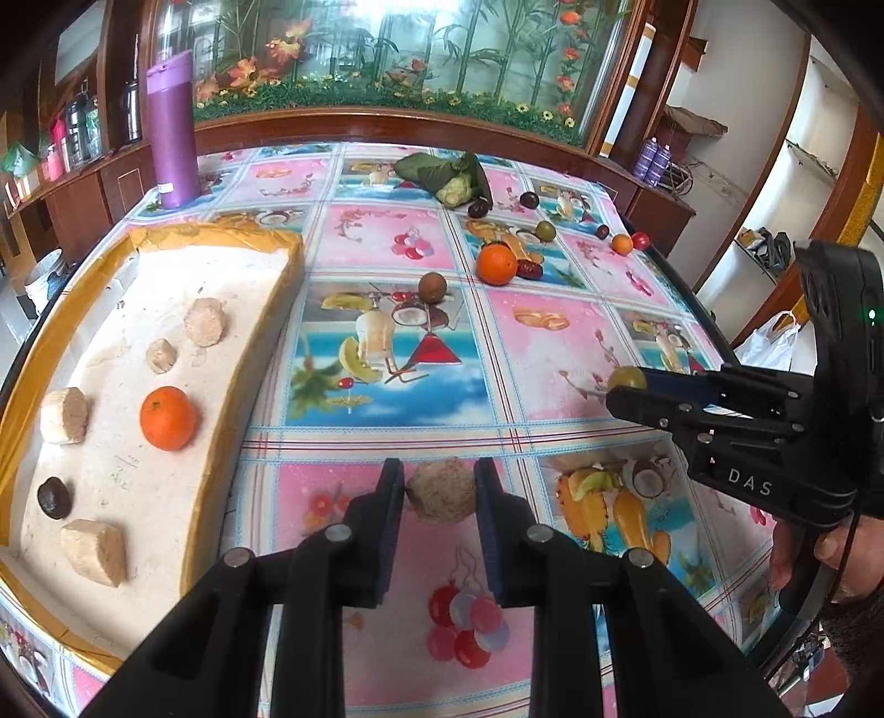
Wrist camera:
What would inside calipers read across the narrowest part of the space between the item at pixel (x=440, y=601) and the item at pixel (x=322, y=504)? 0.064 metres
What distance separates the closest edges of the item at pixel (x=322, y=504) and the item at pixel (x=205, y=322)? 0.123 metres
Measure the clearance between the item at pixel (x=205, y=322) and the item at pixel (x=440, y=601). 0.197 metres
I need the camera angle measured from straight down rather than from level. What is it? 42 deg
